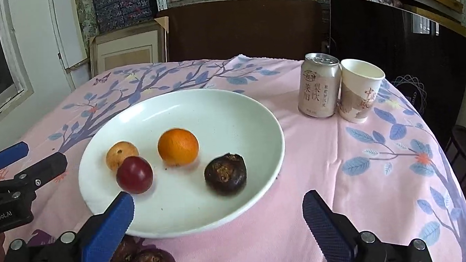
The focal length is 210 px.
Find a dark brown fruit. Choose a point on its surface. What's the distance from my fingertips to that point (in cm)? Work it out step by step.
Where the fingertips would meet: pixel (220, 192), depth ≈ 12.9 cm
Dark brown fruit: pixel (225, 173), depth ≈ 20.4 cm
Ahead = object depth − fingertip depth = 20.4 − 12.9 = 7.5 cm
Right of the fingertips ≈ 0.5 cm
Down from the fingertips ≈ 0.2 cm
Straight-line distance = √(ahead² + right² + down²) = √(7.5² + 0.5² + 0.2²) = 7.5 cm
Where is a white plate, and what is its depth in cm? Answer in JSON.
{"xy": [201, 109], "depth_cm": 33.2}
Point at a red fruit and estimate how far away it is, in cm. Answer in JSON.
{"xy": [134, 174], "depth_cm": 20.0}
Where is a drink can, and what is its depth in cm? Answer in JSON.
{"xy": [319, 85], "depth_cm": 27.2}
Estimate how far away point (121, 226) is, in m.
0.090
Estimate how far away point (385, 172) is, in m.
0.193
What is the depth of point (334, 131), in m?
0.272
